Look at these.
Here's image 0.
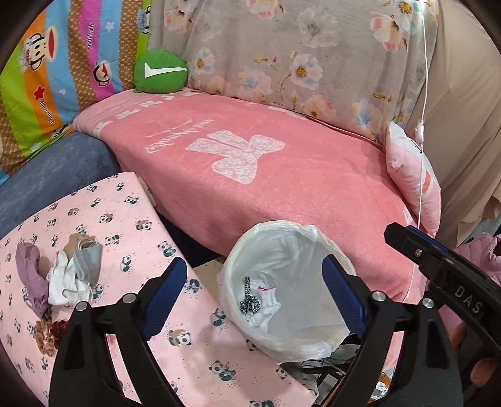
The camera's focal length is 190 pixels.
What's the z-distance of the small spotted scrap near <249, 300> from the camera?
455 mm

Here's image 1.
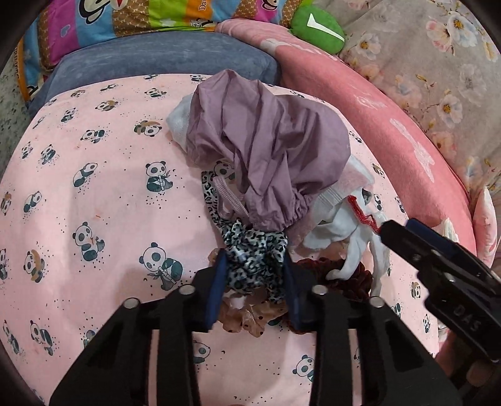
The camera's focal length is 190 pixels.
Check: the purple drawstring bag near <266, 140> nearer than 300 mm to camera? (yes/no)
yes

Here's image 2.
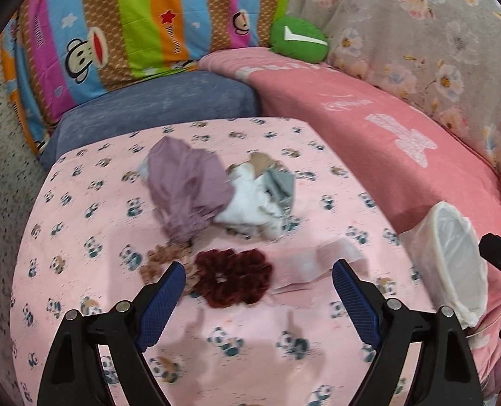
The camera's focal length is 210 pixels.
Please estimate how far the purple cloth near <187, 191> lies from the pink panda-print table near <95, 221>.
175 mm

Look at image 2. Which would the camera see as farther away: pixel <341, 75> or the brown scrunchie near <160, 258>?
pixel <341, 75>

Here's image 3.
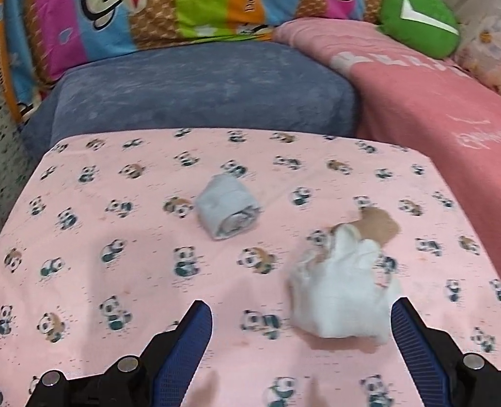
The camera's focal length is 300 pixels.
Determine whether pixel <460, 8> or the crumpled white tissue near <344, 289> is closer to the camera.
the crumpled white tissue near <344, 289>

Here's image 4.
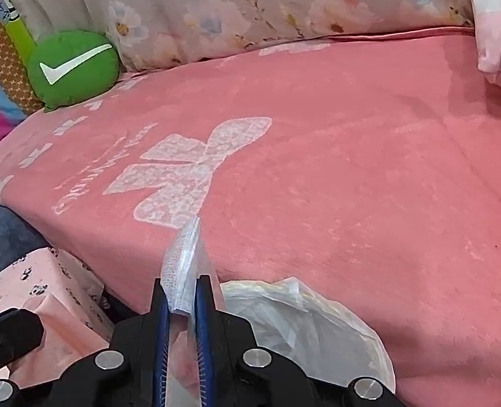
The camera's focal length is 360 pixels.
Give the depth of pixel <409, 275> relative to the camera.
306 mm

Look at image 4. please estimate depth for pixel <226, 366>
79 mm

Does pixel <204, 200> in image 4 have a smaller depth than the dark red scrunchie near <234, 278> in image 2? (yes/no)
no

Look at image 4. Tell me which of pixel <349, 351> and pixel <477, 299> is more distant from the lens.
pixel <349, 351>

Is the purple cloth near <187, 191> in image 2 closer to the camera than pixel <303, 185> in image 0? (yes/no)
yes

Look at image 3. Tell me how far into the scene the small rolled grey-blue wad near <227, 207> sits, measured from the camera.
295 mm

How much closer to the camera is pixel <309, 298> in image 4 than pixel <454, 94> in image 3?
297 mm

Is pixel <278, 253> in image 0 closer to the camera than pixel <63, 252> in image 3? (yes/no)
no

